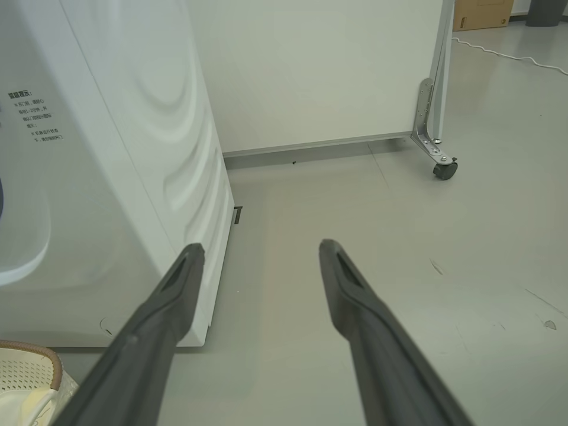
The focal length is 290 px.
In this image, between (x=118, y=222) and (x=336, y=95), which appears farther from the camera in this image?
(x=336, y=95)

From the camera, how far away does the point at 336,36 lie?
0.776 meters

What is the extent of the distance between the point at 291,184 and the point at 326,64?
1.171 feet

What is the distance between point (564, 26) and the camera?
1987mm

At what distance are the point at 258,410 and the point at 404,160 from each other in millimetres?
839

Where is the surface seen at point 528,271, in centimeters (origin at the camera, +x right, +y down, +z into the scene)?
(50.4, 12.1, 61.6)

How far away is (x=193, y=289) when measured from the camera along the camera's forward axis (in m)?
0.093

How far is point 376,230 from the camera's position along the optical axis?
0.745 metres

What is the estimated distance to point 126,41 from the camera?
1.057 ft

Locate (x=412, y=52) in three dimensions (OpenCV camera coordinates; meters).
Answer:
(0.358, -0.446, 0.815)

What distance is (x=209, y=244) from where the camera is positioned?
23.28 inches

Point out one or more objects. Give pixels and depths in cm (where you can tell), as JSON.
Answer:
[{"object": "white cable", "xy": [547, 66]}, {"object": "white panel", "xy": [328, 71], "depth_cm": 82.9}, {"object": "castor", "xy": [445, 170], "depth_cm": 85.7}]

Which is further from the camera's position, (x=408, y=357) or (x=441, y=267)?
(x=441, y=267)

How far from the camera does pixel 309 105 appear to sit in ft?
2.903

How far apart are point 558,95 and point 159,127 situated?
1.604 m

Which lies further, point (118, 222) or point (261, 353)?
point (261, 353)

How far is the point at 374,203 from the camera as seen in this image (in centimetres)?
82.6

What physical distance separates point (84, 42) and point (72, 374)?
22.41 inches
